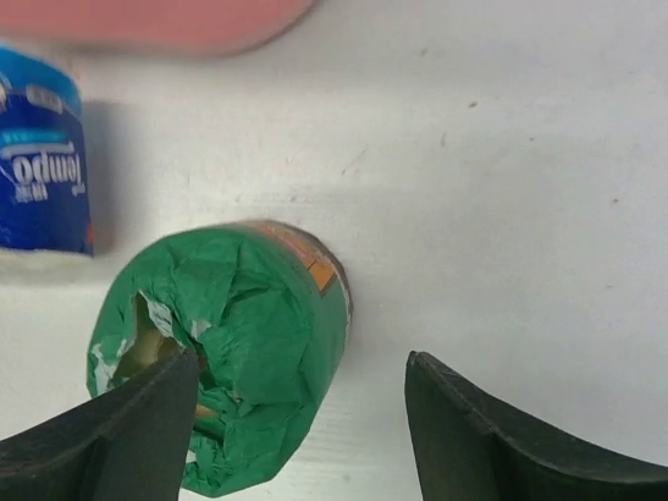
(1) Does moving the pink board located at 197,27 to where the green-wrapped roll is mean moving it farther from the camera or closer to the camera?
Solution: Closer
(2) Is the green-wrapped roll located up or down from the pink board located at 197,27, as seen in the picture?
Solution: Down
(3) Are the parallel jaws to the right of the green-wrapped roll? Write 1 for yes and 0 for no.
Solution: 1
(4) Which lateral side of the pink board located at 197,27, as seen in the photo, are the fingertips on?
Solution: Right
